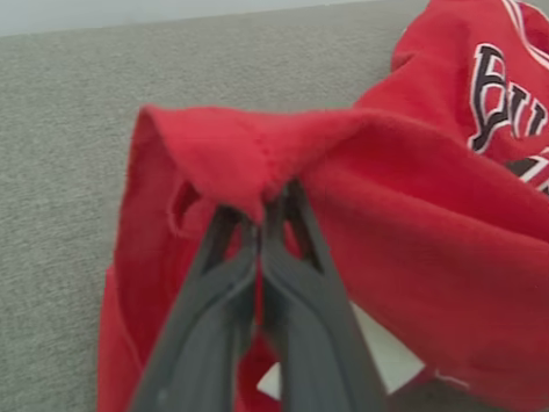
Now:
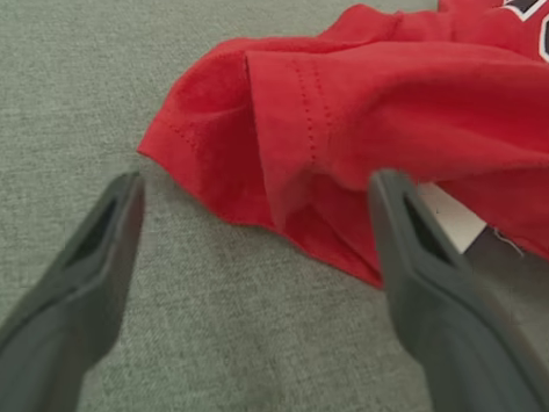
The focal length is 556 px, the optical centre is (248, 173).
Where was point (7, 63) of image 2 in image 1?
[28, 151]
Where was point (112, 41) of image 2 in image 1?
[120, 117]
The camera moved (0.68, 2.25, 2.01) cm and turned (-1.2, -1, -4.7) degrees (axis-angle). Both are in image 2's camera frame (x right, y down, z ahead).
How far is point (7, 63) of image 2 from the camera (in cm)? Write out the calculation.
In image 1: (28, 151)
Lens distortion: small
Corrected for the turn = (28, 151) rotated by (1.2, 1, 4.7) degrees = (42, 122)
Disparity in y = 122 - 63 = 59 px
Pixels from centre = 122 - 173 = -51 px
Depth = (focal length * move down - pixels from centre * move ahead) / disparity = (556 * 2.25 - (-51) * 2.01) / 59 = (1251 - (-102.51)) / 59 = 1353.51 / 59 = 22.9 cm
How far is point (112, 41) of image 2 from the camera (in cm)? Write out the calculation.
In image 1: (120, 117)
Lens distortion: small
Corrected for the turn = (120, 117) rotated by (1.2, 1, 4.7) degrees = (135, 96)
Disparity in y = 96 - 41 = 55 px
Pixels from centre = 96 - 173 = -77 px
Depth = (focal length * move down - pixels from centre * move ahead) / disparity = (556 * 2.25 - (-77) * 2.01) / 55 = (1251 - (-154.77)) / 55 = 1405.77 / 55 = 25.6 cm
